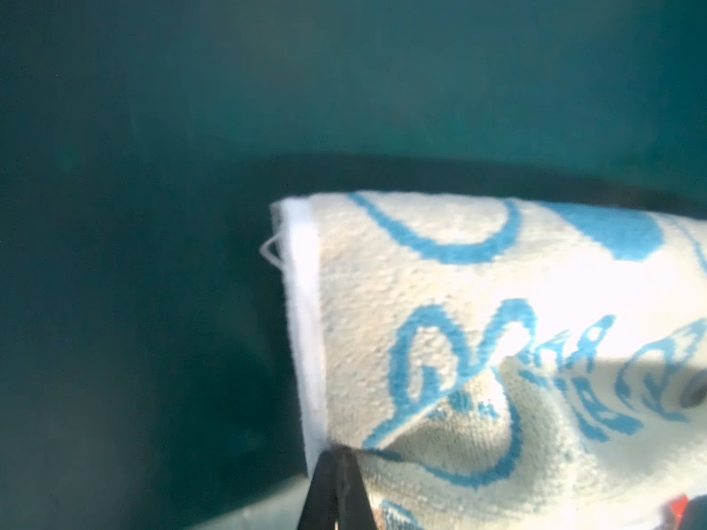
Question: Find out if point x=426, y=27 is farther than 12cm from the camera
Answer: No.

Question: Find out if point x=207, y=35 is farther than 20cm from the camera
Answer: No.

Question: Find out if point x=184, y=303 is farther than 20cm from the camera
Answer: No.

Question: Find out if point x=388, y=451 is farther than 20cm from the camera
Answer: No.

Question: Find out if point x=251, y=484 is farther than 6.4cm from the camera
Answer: Yes.

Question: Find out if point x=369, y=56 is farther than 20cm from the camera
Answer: No.

